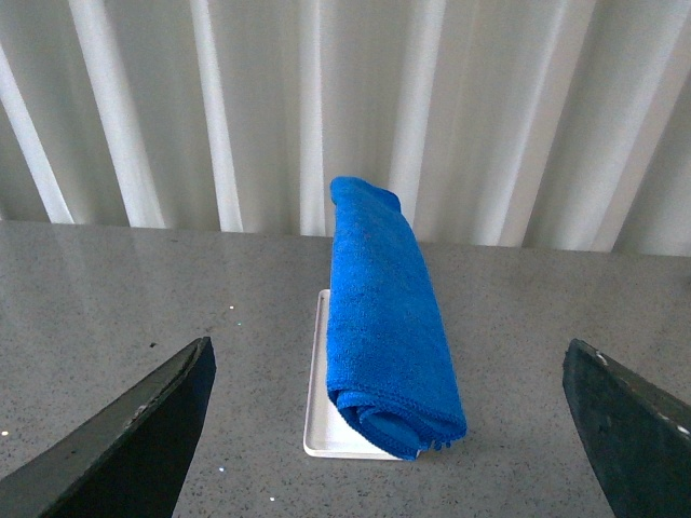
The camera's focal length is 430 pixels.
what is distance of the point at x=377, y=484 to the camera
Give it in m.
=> Around 0.360 m.
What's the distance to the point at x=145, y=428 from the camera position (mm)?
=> About 71 mm from the camera.
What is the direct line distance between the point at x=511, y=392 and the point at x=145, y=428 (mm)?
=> Just about 452 mm.
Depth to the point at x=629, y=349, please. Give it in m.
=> About 0.525 m from the camera.
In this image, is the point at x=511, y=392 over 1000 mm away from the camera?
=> No.
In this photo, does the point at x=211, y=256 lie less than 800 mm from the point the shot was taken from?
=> Yes.
